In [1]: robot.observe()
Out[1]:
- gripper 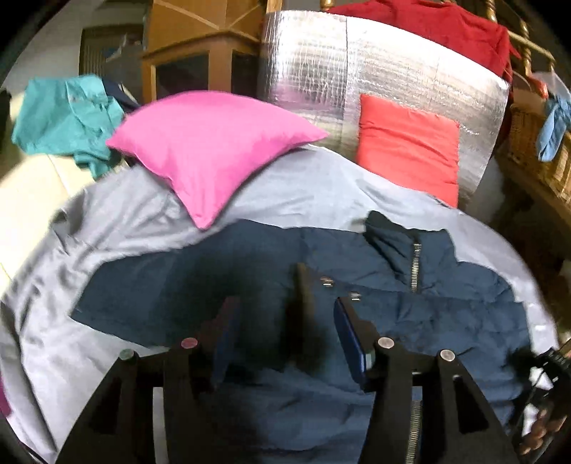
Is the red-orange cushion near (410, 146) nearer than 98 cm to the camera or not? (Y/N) Y
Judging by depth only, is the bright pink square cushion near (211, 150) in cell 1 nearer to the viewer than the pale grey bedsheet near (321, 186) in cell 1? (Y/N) Y
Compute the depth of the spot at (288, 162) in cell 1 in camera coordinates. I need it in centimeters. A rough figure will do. 46 cm
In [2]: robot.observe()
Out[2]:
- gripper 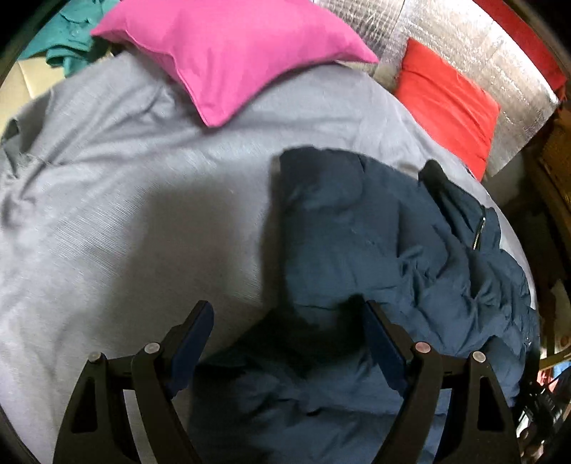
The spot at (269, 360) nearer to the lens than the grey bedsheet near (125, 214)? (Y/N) Y
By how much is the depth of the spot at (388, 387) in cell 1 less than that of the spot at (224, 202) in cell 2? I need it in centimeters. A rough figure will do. 12 cm
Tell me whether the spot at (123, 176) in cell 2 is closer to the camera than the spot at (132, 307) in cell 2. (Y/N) N
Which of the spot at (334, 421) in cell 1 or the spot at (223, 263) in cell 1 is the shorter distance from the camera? The spot at (334, 421) in cell 1
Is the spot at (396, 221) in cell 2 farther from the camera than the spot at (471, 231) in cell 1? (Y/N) N
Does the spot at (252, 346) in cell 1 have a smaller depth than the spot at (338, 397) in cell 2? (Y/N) N
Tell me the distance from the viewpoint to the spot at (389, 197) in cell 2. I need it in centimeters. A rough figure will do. 17 cm
